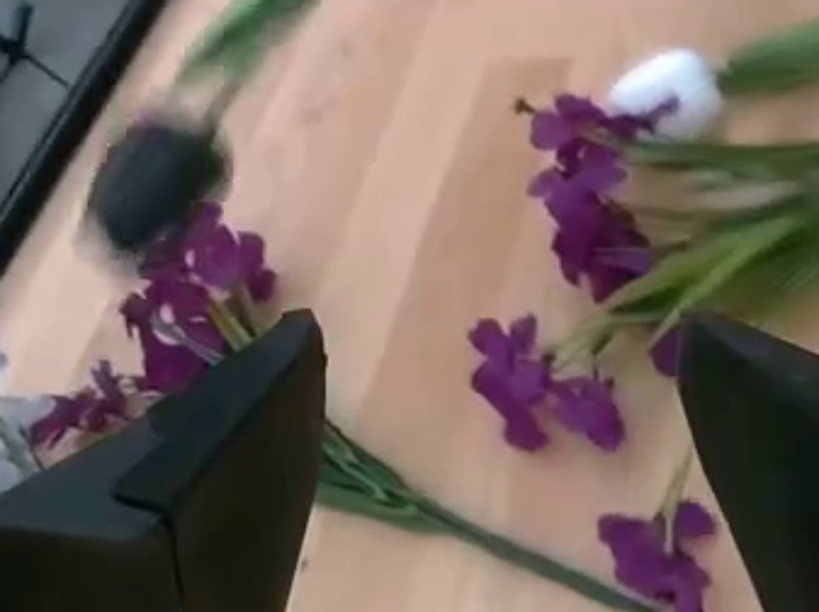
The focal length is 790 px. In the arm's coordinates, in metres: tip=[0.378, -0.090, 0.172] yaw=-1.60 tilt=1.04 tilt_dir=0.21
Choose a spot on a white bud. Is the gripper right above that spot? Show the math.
White bud: pixel (669, 78)
Spot straight below the gripper: (663, 583)
Gap right in the image ≈ 0.036 m
Gap up in the image ≈ 0.184 m
Image right, in the arm's axes = (cos(yaw), sin(yaw)) = (cos(-1.60), sin(-1.60)) = (-0.029, -1.000)
Image up, in the arm's axes = (-sin(yaw), cos(yaw)) = (1.000, -0.029)
Move = gap right · image right + gap up · image up = 0.036 · (-0.029, -1.000) + 0.184 · (1.000, -0.029) = (0.183, -0.041) m
Goal = tip + move = (0.378, -0.090) + (0.183, -0.041) = (0.561, -0.131) m
Distance to move = √(0.183² + (-0.041)²) = 0.188 m
Lined up (within 0.02 m)? 0.188 ≥ 0.02, so no
